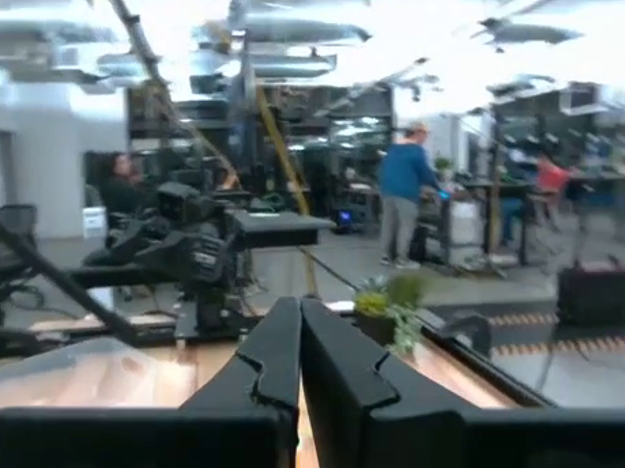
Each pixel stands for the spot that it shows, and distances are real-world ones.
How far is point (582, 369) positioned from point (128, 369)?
10.149 ft

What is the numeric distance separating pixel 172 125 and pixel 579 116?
15.742 ft

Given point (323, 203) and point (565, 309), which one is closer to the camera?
point (565, 309)

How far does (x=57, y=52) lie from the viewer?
477.1 centimetres

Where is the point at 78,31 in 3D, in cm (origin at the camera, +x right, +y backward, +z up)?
(-271.3, -478.9, 235.0)

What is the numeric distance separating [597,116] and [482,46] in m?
1.548

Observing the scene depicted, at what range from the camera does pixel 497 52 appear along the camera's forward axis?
5.676 metres

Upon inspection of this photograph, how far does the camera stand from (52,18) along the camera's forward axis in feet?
15.367

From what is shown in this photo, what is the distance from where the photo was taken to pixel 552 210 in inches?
215.55

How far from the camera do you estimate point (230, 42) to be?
201.44 inches

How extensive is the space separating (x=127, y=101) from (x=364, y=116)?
9.722 ft

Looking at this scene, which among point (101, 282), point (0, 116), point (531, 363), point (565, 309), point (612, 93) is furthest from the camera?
point (612, 93)

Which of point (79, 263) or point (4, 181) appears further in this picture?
point (4, 181)

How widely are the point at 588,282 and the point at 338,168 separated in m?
3.098

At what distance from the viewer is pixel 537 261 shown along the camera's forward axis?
209.29 inches

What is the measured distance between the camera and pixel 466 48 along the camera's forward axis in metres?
5.676

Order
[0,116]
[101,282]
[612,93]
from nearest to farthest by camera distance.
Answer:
[101,282], [0,116], [612,93]

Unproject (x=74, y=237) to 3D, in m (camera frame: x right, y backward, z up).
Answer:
(-2.734, -4.734, -0.038)

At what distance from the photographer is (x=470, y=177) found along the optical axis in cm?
544.6

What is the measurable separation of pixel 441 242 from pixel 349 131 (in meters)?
1.828

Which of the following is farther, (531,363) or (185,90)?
(185,90)

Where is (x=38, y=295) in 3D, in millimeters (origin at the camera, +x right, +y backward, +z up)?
(-2318, -3449, -526)

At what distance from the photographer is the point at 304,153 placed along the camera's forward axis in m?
5.745
